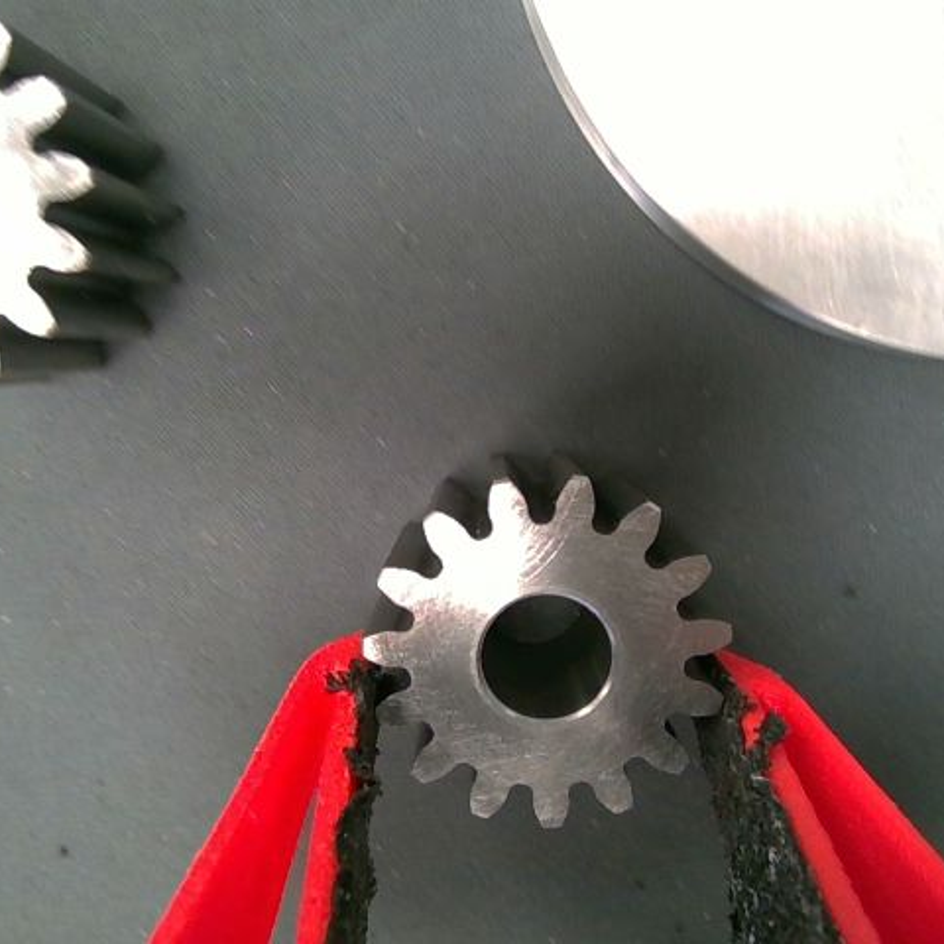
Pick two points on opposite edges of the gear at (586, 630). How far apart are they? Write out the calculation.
True size ≈ 3.8 cm
Opposite edges: (417, 722), (709, 564)
Size in the image = √((709 − 417)² + (722 − 564)²) = 332 px
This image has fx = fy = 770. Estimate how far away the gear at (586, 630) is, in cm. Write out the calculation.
Distance = focal length × true size ÷ size in the image = 770 × 3.8 ÷ 332 = 8.8 cm
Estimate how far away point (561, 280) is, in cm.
10.3
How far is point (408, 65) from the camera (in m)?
0.10
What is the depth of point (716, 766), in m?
0.09
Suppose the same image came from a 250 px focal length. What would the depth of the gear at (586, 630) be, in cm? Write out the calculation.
Distance = focal length × true size ÷ size in the image = 250 × 3.8 ÷ 332 = 2.9 cm
